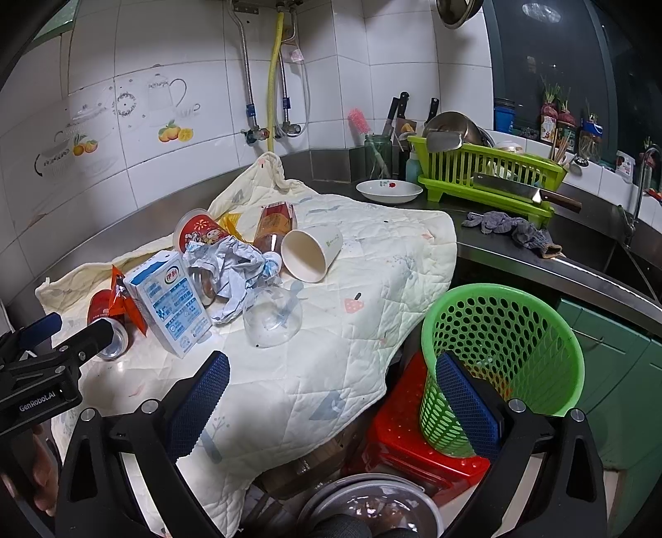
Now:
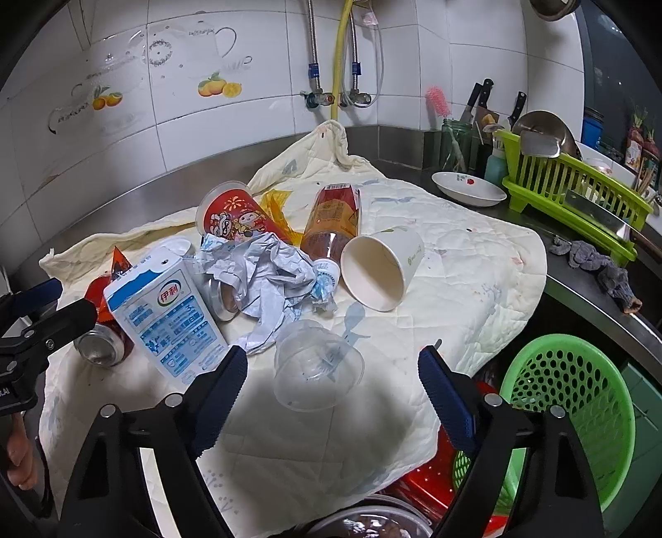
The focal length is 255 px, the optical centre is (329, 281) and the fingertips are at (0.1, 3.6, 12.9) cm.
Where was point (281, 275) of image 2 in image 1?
[241, 262]
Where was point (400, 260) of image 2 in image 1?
[320, 243]
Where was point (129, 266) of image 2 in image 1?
[132, 270]
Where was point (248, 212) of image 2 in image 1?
[212, 230]
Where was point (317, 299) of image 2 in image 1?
[267, 276]
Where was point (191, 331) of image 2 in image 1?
[185, 304]
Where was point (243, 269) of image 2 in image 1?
[216, 262]
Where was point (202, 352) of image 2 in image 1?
[192, 322]
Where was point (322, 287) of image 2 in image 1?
[270, 268]
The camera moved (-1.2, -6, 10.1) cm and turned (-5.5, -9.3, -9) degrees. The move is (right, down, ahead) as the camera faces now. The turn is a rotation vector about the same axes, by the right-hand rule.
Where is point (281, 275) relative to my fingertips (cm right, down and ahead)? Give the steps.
Match in image 1: (241, 262)
Lens distortion: small
Corrected for the turn = (241, 262) rotated by (5.5, 9.3, 9) degrees = (290, 228)
Disparity in y = 228 − 275 = -47 px
Pixels from centre = 228 − 281 = -53 px
Depth = (focal length × move down − pixels from centre × move ahead) / disparity = (255 × (-6) − (-53) × 10.1) / (-47) = (-1530 − (-535.3)) / (-47) = -994.7 / (-47) = 21.2 cm
Right of the camera = (x − centre x) × depth / focal length = (281 − 329) × 21.2 / 255 = -4.0 cm
Down from the camera = (y − centre y) × depth / focal length = (275 − 281) × 21.2 / 255 = -0.5 cm
From the fingertips = (right, down, depth) − fingertips = (-4.0, -0.5, 21.2) − (0.1, 3.6, 12.9) = (-4.1, -4.1, 8.3) cm
Would the fingertips close on that exact spot? no
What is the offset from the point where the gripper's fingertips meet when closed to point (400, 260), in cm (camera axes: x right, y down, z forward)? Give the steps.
Match in image 1: (320, 243)
Lens distortion: small
Corrected for the turn = (320, 243) rotated by (5.5, 9.3, 9) degrees = (370, 219)
Disparity in y = 219 − 260 = -41 px
Pixels from centre = 219 − 281 = -62 px
Depth = (focal length × move down − pixels from centre × move ahead) / disparity = (255 × (-6) − (-62) × 10.1) / (-41) = (-1530 − (-626.2)) / (-41) = -903.8 / (-41) = 22.0 cm
Right of the camera = (x − centre x) × depth / focal length = (400 − 329) × 22.0 / 255 = 6.1 cm
Down from the camera = (y − centre y) × depth / focal length = (260 − 281) × 22.0 / 255 = -1.8 cm
From the fingertips = (right, down, depth) − fingertips = (6.1, -1.8, 22.0) − (0.1, 3.6, 12.9) = (6.0, -5.4, 9.1) cm
Would the fingertips close on that exact spot? no
